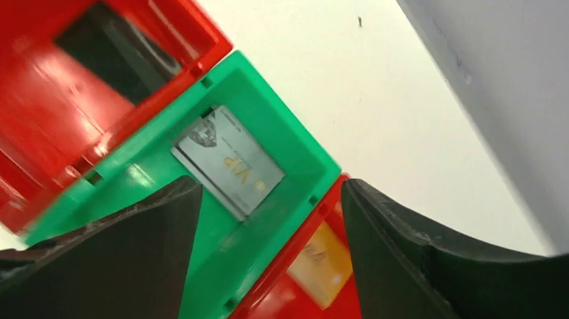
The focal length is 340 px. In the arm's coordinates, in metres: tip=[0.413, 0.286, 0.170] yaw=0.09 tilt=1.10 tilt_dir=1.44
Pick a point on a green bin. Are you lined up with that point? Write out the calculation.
Green bin: pixel (238, 246)
Where the gripper would land if lowered vertically: (197, 193)
Error right in the picture ≈ 0.027 m
Error up in the picture ≈ -0.042 m
Picture right, in the arm's axes = (cos(yaw), sin(yaw)) = (cos(0.09), sin(0.09)) = (0.996, 0.090)
Picture up, in the arm's axes = (-sin(yaw), cos(yaw)) = (-0.090, 0.996)
Move = error right · picture right + error up · picture up = 0.027 · (0.996, 0.090) + (-0.042) · (-0.090, 0.996) = (0.031, -0.039) m
Target = tip + move = (0.413, 0.286) + (0.031, -0.039) = (0.444, 0.247) m
Length of the move = √(0.031² + (-0.039)²) = 0.050 m
Lined up (within 0.02 m)? 0.050 ≥ 0.02, so no
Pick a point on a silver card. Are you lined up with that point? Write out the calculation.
Silver card: pixel (219, 152)
Where the gripper would land if lowered vertically: (197, 193)
Error right in the picture ≈ 0.014 m
Error up in the picture ≈ 0.037 m
Picture right, in the arm's axes = (cos(yaw), sin(yaw)) = (cos(0.09), sin(0.09)) = (0.996, 0.090)
Picture up, in the arm's axes = (-sin(yaw), cos(yaw)) = (-0.090, 0.996)
Move = error right · picture right + error up · picture up = 0.014 · (0.996, 0.090) + 0.037 · (-0.090, 0.996) = (0.011, 0.038) m
Target = tip + move = (0.413, 0.286) + (0.011, 0.038) = (0.424, 0.324) m
Length of the move = √(0.011² + 0.038²) = 0.040 m
Lined up (within 0.02 m)? 0.040 ≥ 0.02, so no
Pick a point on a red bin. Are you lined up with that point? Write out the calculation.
Red bin: pixel (38, 118)
Where the gripper would land if lowered vertically: (197, 193)
Error right in the picture ≈ -0.125 m
Error up in the picture ≈ 0.055 m
Picture right, in the arm's axes = (cos(yaw), sin(yaw)) = (cos(0.09), sin(0.09)) = (0.996, 0.090)
Picture up, in the arm's axes = (-sin(yaw), cos(yaw)) = (-0.090, 0.996)
Move = error right · picture right + error up · picture up = -0.125 · (0.996, 0.090) + 0.055 · (-0.090, 0.996) = (-0.129, 0.044) m
Target = tip + move = (0.413, 0.286) + (-0.129, 0.044) = (0.284, 0.330) m
Length of the move = √((-0.129)² + 0.044²) = 0.136 m
Lined up (within 0.02 m)? 0.136 ≥ 0.02, so no
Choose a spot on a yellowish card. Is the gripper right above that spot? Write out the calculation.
Yellowish card: pixel (321, 267)
Where the gripper would land if lowered vertically: (197, 193)
Error right in the picture ≈ 0.117 m
Error up in the picture ≈ -0.066 m
Picture right, in the arm's axes = (cos(yaw), sin(yaw)) = (cos(0.09), sin(0.09)) = (0.996, 0.090)
Picture up, in the arm's axes = (-sin(yaw), cos(yaw)) = (-0.090, 0.996)
Move = error right · picture right + error up · picture up = 0.117 · (0.996, 0.090) + (-0.066) · (-0.090, 0.996) = (0.122, -0.055) m
Target = tip + move = (0.413, 0.286) + (0.122, -0.055) = (0.535, 0.231) m
Length of the move = √(0.122² + (-0.055)²) = 0.134 m
Lined up (within 0.02 m)? 0.134 ≥ 0.02, so no
